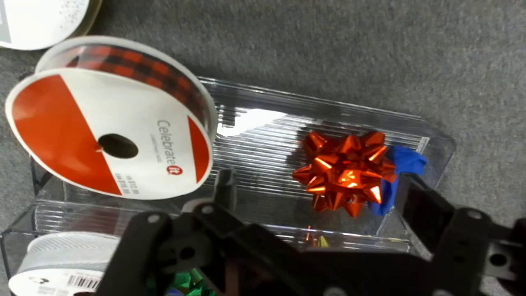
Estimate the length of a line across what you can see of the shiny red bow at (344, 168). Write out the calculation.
True span ≈ 5.0 cm
Opposite edges: (344, 136), (344, 210)
Span in the image = 210 - 136 = 74 px
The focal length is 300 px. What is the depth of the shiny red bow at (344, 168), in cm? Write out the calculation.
Distance from the camera = focal length × true span / span in the image = 300 × 5.0 / 74 = 20.3 cm
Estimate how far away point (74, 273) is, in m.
0.148
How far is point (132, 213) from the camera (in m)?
0.188
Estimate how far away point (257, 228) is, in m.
0.096
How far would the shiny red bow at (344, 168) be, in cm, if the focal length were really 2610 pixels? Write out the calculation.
Distance from the camera = focal length × true span / span in the image = 2610 × 5.0 / 74 = 176.4 cm
